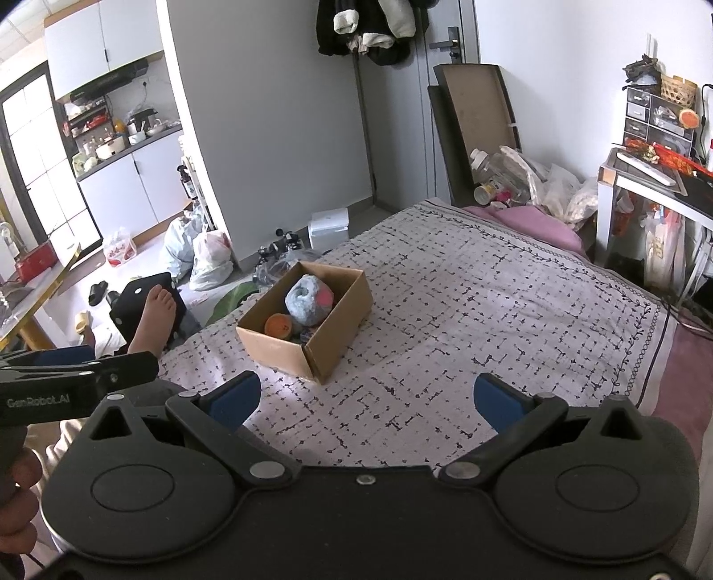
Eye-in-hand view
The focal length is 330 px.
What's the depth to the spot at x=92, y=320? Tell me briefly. I'd say 5.0 feet.
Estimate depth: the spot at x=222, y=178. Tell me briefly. Looks like 4.5 feet.
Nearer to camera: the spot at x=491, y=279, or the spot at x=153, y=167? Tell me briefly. The spot at x=491, y=279 is closer to the camera.
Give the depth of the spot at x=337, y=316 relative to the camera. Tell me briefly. The depth is 1.7 feet.
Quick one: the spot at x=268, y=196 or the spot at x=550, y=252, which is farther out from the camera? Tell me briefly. The spot at x=268, y=196 is more distant.
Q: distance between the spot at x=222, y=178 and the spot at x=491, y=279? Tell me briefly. Roughly 4.1 feet in a straight line.
